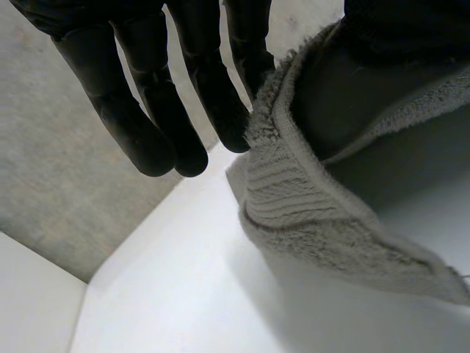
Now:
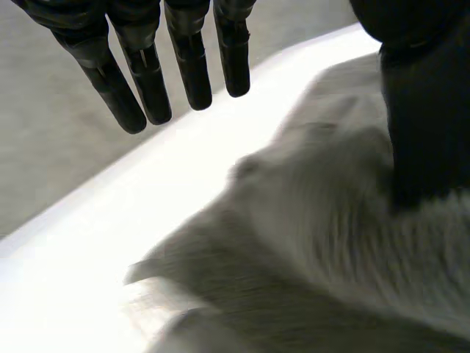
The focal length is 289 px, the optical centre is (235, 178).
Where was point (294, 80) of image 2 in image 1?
out of view
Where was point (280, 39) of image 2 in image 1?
out of view
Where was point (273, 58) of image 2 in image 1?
out of view
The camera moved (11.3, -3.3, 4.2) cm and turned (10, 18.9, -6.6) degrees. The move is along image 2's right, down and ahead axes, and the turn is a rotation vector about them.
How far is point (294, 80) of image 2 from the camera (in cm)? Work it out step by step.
Same point in image 1: out of view, so can't triangulate
Estimated depth ≈ 50.2 cm
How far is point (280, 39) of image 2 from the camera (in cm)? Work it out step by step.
Same point in image 1: out of view, so can't triangulate
Estimated depth ≈ 92.7 cm
